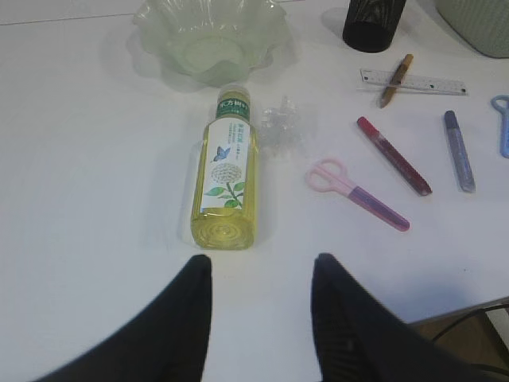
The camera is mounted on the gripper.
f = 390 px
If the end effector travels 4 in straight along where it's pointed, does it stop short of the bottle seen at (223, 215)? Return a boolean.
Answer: true
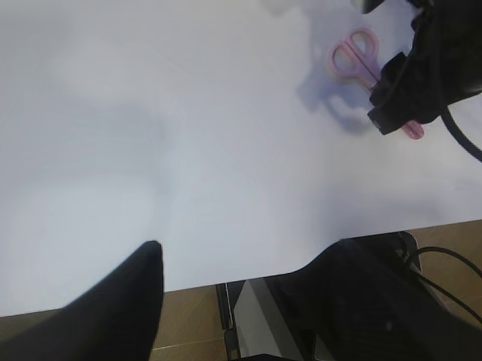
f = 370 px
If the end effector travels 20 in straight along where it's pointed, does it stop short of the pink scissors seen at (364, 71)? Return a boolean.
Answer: false
